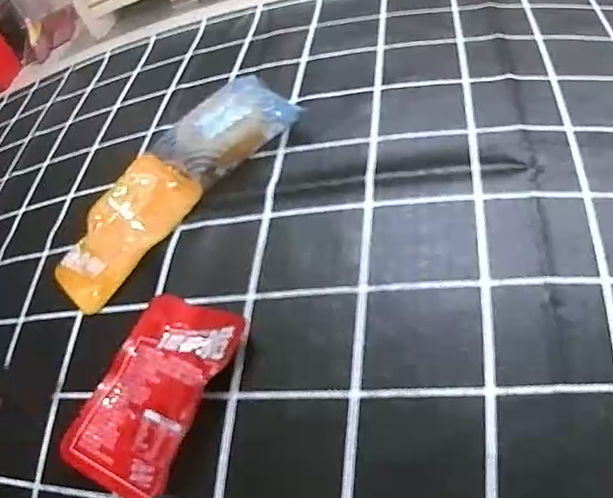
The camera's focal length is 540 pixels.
1. Seen from the camera, which is farther off, the red packet at (155,401) or the point at (355,144)? Don't guess: give None if it isn't shown.
The point at (355,144).
2. Find an orange packet and give the pixel. Don't guess: give None if it isn't shown.
(129,232)
3. What's farther from the viewpoint: the point at (466,397) or the point at (214,255)?
The point at (214,255).
4. How far off is the point at (128,283) from whoever took this picture in m?
About 0.273 metres.
5. How far from the camera would you say the grid-cloth table at (608,297) is in m? Don't guess: give None if it isn't shown.
About 0.190 metres.
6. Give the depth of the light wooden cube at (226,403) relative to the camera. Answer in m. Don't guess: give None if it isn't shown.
None
